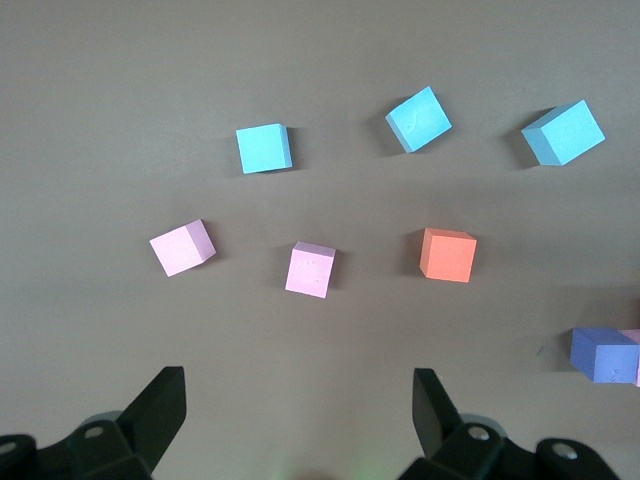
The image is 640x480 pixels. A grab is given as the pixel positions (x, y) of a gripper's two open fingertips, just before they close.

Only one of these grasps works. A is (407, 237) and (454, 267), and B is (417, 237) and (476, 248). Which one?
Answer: B

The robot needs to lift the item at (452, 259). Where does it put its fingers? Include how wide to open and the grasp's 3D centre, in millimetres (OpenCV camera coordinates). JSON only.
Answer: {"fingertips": [[415, 252], [474, 261]], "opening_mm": 87, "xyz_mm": [178, 18, 566]}

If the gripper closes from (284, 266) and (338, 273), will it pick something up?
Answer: Yes

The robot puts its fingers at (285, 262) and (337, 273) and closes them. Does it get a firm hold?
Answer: Yes

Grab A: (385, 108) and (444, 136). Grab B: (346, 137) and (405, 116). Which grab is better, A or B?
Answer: A

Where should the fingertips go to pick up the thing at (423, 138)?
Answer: [[385, 132], [445, 110]]

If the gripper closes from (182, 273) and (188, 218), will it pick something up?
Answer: Yes

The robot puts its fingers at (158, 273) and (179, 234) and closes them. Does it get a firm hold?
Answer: No

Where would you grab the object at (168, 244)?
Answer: [[177, 224], [193, 268]]

